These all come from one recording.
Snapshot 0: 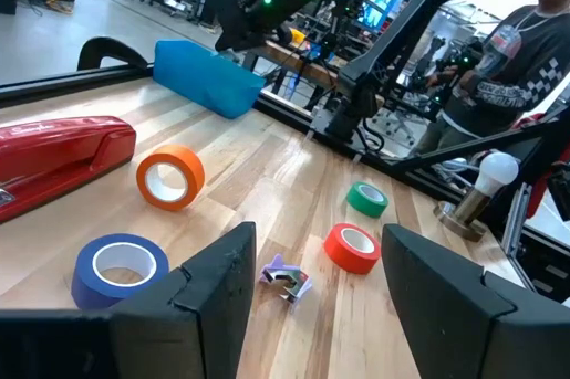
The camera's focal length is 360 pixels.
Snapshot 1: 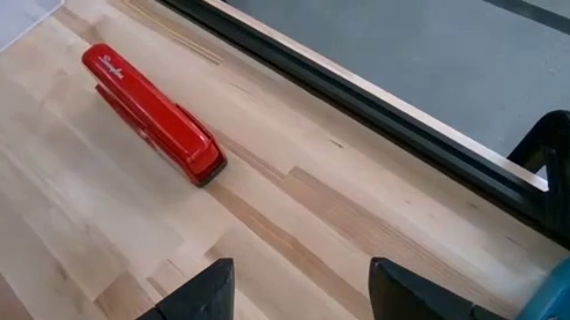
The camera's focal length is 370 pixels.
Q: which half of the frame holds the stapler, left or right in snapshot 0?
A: left
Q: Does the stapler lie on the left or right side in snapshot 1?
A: left
